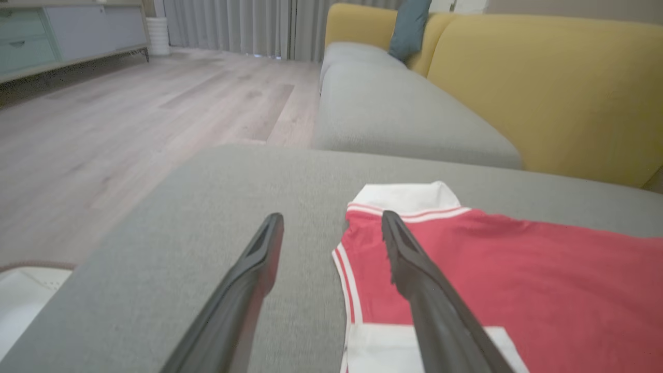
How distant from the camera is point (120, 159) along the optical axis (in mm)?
1033

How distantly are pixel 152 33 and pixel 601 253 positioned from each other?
3641mm

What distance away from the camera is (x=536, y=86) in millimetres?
707

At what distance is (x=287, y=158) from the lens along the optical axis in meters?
0.43

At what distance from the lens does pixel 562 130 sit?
0.62 meters

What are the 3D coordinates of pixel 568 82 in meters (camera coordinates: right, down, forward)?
(0.599, -0.292, 0.609)

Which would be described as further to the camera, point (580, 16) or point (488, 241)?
point (580, 16)

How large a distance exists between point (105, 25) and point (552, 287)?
2.96 meters

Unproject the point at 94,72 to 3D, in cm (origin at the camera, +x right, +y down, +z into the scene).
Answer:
(-198.4, -105.2, 202.1)

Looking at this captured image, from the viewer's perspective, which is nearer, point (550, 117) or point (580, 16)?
point (550, 117)

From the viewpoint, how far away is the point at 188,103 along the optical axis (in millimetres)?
1632

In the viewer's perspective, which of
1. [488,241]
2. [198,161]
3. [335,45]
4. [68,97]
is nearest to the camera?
[488,241]

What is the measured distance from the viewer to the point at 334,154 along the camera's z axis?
46.5 cm

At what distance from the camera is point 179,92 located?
179.6 centimetres

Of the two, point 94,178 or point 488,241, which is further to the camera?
point 94,178

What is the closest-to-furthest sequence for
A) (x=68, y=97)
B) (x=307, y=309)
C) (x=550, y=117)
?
(x=307, y=309) < (x=550, y=117) < (x=68, y=97)

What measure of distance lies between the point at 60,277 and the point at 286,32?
358.9 cm

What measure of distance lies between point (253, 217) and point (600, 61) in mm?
818

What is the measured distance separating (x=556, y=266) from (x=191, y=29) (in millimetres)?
4258

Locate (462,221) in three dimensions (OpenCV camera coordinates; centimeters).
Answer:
(15.6, 2.9, 30.1)

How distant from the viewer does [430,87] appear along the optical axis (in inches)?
43.35

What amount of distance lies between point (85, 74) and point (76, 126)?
1208 millimetres

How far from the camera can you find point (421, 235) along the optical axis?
0.28 metres
